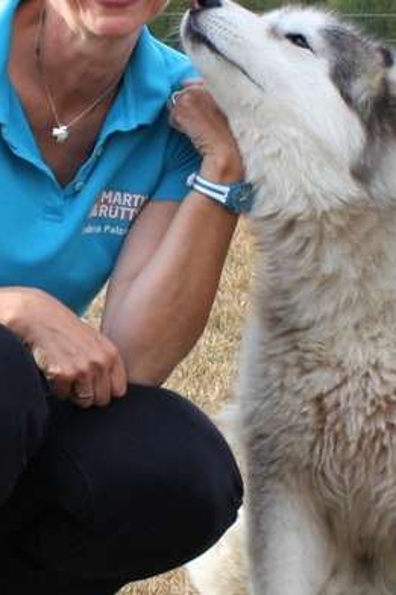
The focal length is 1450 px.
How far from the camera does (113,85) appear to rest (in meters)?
2.85

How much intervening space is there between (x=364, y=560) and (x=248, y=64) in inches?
41.6

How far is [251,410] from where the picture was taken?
2929 mm

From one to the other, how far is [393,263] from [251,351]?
1.13 ft

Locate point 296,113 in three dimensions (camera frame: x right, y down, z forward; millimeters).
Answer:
(189, -353, 2788)

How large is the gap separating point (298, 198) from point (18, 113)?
58cm

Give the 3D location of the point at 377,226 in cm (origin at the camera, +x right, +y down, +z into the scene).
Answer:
(35, -14, 285)

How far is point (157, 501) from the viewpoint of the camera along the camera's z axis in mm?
2547

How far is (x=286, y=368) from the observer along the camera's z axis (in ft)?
9.45

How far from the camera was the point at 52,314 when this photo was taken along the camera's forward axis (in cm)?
249

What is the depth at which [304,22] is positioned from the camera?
2.92m

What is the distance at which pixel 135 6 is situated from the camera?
8.77ft

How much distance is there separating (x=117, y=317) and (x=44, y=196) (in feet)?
0.88

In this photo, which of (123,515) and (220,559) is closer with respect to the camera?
(123,515)

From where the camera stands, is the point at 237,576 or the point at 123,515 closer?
the point at 123,515

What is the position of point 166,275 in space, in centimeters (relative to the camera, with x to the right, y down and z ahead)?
(-6, -4, 273)

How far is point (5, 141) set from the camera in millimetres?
2630

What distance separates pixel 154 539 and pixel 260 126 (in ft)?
2.67

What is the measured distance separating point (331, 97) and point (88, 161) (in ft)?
1.62

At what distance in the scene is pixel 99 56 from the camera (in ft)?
9.01
